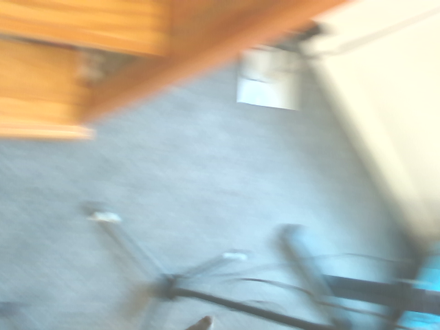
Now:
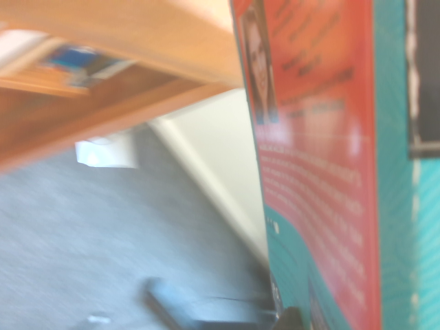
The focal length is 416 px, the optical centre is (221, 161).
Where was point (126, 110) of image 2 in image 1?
out of view
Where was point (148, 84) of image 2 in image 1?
out of view
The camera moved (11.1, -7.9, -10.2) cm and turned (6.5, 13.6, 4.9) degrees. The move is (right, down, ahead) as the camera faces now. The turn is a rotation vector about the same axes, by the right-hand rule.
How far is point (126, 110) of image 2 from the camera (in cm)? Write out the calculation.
Match in image 1: out of view, so can't triangulate
Estimated depth ≈ 47.7 cm
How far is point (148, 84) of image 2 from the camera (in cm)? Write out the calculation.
Match in image 1: out of view, so can't triangulate
Estimated depth ≈ 47.0 cm
